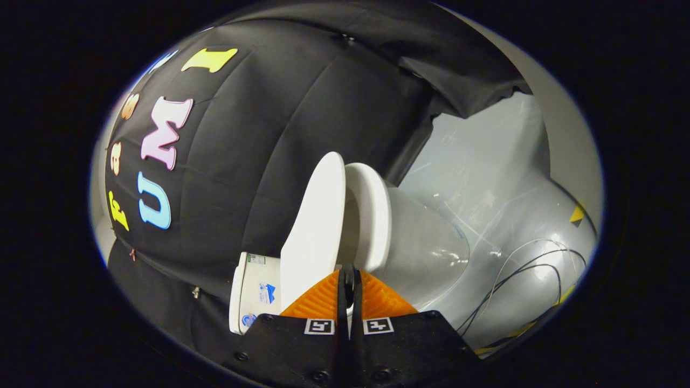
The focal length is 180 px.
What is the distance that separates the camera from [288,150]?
24.93 inches

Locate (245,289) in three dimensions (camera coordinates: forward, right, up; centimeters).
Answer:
(40.5, -32.1, -31.1)

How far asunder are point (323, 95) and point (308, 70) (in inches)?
5.70

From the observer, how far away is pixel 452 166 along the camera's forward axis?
0.560 m

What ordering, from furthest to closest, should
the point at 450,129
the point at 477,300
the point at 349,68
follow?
1. the point at 450,129
2. the point at 349,68
3. the point at 477,300

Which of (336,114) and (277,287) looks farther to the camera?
(336,114)

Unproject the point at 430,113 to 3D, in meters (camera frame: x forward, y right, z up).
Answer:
(0.727, 0.412, 0.509)

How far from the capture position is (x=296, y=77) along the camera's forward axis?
1.612ft

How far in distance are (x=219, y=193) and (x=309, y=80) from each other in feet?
2.120

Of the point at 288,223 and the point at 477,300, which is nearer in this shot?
the point at 477,300

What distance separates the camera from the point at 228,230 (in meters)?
0.689

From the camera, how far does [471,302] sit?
1.022ft

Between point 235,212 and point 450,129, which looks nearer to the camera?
point 450,129

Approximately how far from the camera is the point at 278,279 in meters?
0.496

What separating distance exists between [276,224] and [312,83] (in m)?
0.715

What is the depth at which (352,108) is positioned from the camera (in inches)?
24.69

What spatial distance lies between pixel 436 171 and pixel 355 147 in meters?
0.351

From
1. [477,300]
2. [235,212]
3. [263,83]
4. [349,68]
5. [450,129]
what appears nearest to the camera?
[477,300]

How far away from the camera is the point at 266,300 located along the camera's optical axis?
1.345 feet

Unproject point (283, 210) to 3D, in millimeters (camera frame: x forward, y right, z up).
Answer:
(742, -292, -50)

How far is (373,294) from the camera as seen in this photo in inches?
3.87

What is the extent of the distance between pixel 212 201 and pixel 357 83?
849 mm

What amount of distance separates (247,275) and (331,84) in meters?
0.846
